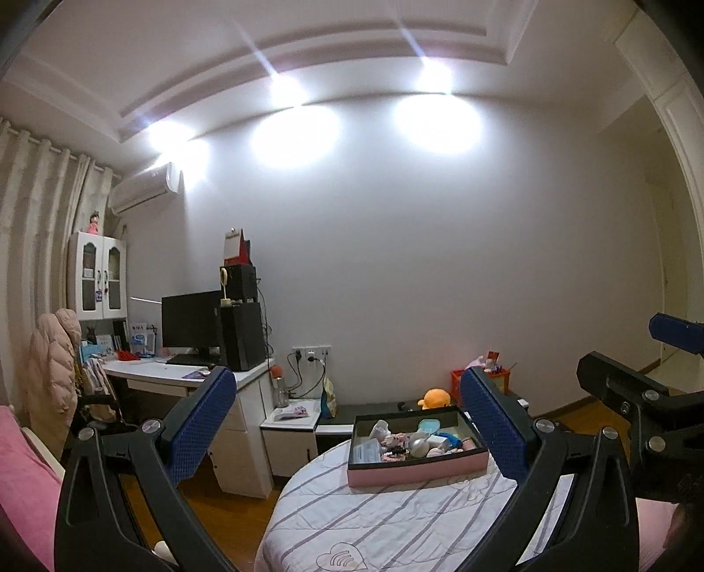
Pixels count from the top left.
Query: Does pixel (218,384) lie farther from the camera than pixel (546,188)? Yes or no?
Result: No.
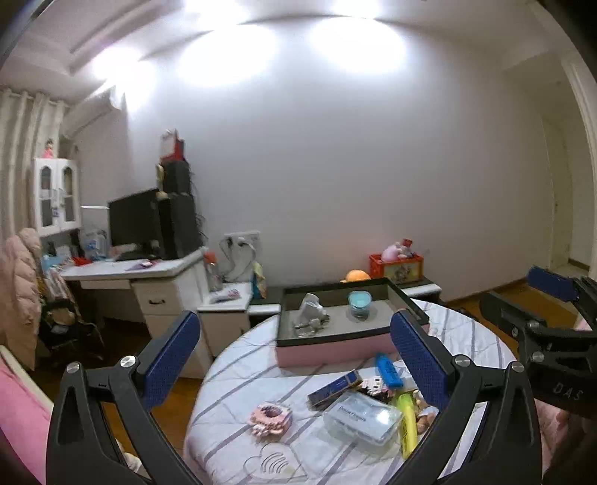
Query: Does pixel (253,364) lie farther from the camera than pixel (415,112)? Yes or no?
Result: No.
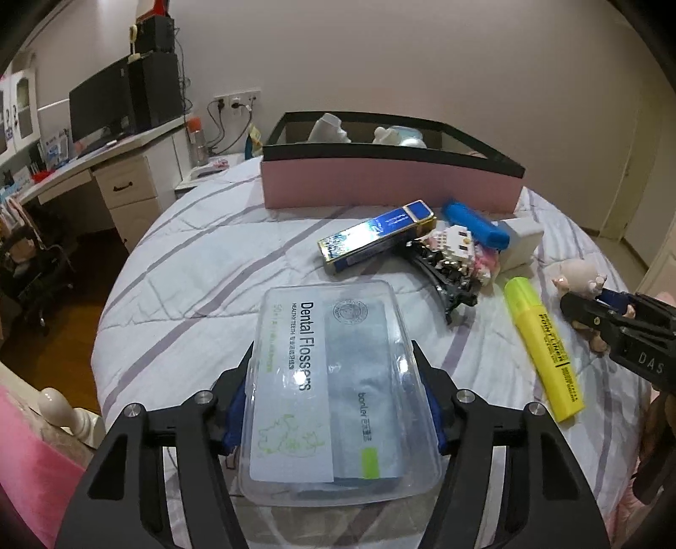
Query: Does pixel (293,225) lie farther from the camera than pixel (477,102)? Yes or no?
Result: No.
